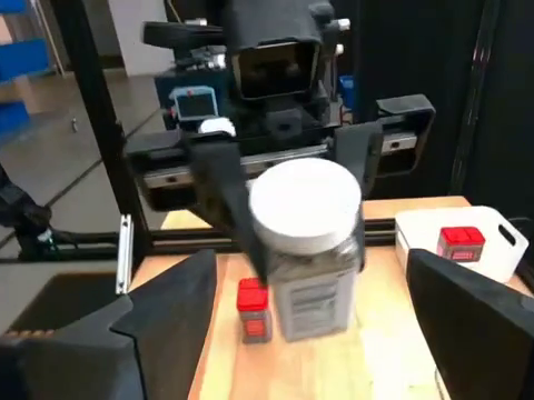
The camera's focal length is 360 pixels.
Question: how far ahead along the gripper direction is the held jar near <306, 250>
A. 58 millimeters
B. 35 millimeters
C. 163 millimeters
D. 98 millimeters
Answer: B

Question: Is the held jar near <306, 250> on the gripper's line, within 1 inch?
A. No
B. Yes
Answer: B

